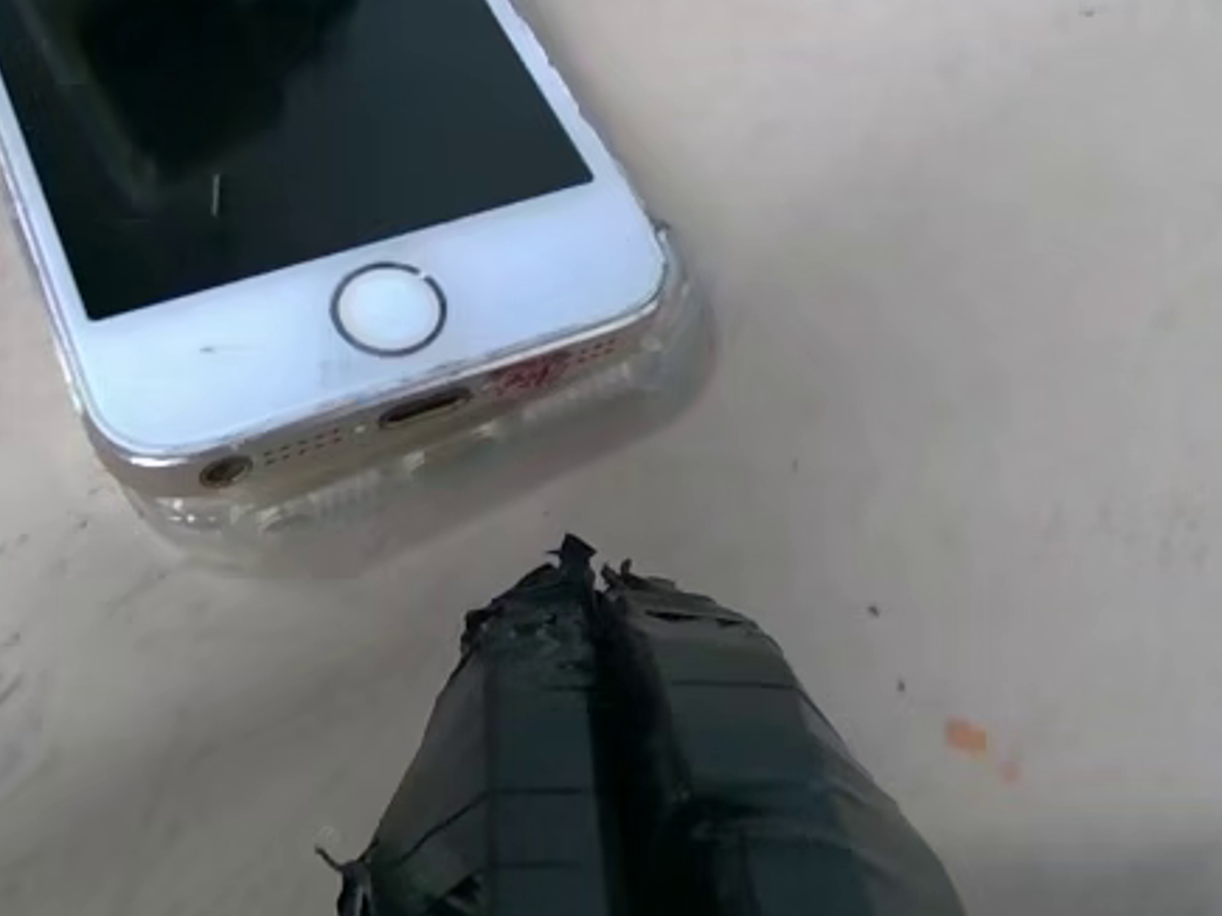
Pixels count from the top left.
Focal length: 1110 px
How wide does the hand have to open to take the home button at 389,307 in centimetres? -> 1.1 centimeters
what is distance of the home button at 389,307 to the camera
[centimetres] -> 10.9 centimeters
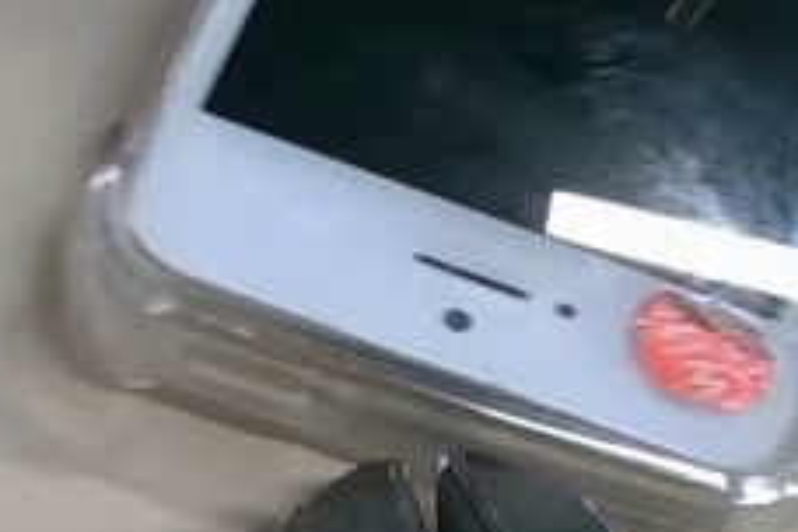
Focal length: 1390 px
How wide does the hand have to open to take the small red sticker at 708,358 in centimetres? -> 1.1 centimeters
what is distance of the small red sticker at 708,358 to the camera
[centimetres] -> 11.1 centimeters
